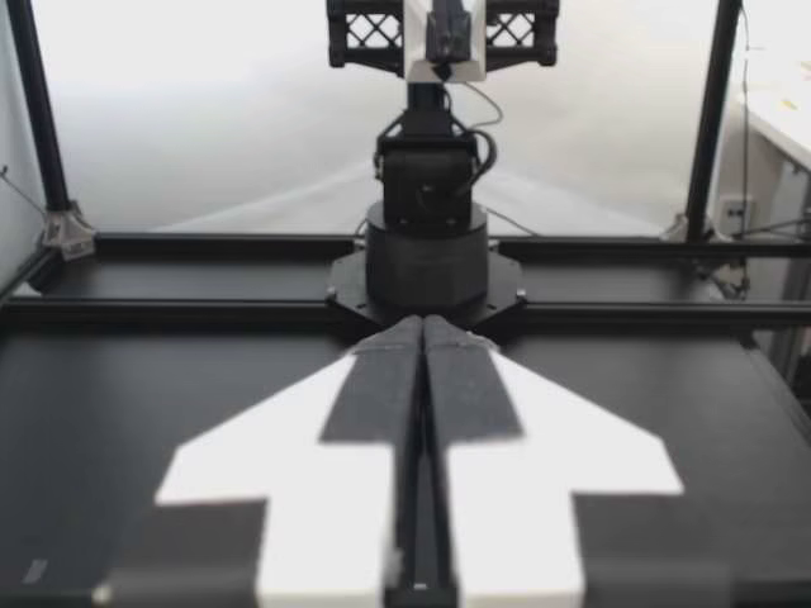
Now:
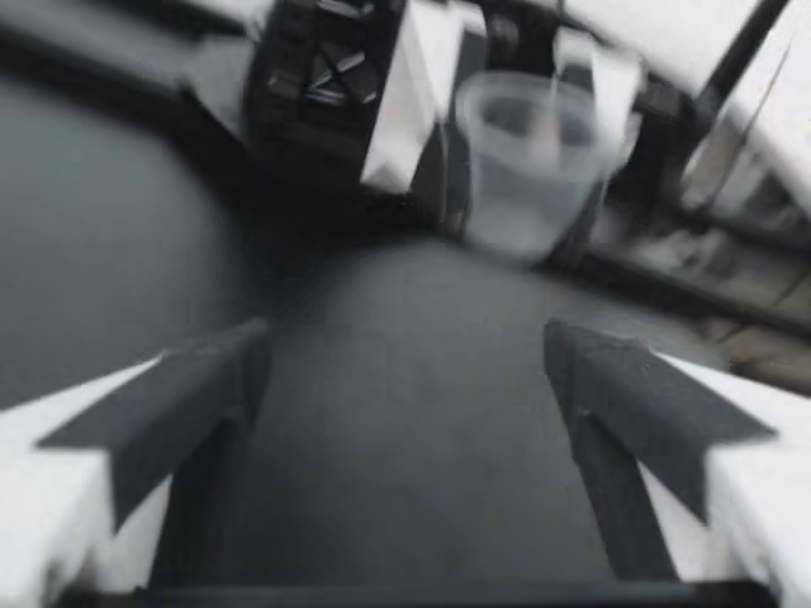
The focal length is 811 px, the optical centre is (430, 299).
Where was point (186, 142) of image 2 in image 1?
[339, 332]
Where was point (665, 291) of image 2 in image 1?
[711, 321]
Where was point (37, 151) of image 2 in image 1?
[254, 370]
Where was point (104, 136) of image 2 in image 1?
[288, 346]
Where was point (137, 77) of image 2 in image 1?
[295, 301]
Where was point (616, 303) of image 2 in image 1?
[672, 343]
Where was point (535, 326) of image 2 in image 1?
[612, 378]
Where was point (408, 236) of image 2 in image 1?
[505, 345]
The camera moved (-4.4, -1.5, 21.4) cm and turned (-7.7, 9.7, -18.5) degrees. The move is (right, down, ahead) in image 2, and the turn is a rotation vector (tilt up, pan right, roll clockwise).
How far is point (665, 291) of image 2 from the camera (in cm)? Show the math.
Same point in image 1: (711, 321)
Lens distortion: small
Corrected for the turn = (711, 321) rotated by (7.7, -9.7, 18.5) degrees = (563, 278)
Parallax in x = 563 - 665 = -102 px
Pixels from centre = 563 - 430 = 133 px
Depth = (focal length * move right - pixels from centre * move ahead) / parallax = (811 * (-4.4) - 133 * 21.4) / (-102) = (-3568.4 - 2846.2) / (-102) = -6414.6 / (-102) = 62.9 cm
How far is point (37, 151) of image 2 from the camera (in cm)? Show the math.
Same point in image 1: (254, 370)
Lens distortion: small
Corrected for the turn = (254, 370) rotated by (7.7, -9.7, 18.5) degrees = (108, 178)
Parallax in x = 108 - 37 = 71 px
Pixels from centre = 108 - 430 = -322 px
Depth = (focal length * move right - pixels from centre * move ahead) / parallax = (811 * (-4.4) - (-322) * 21.4) / 71 = (-3568.4 - (-6890.8)) / 71 = 3322.4 / 71 = 46.8 cm
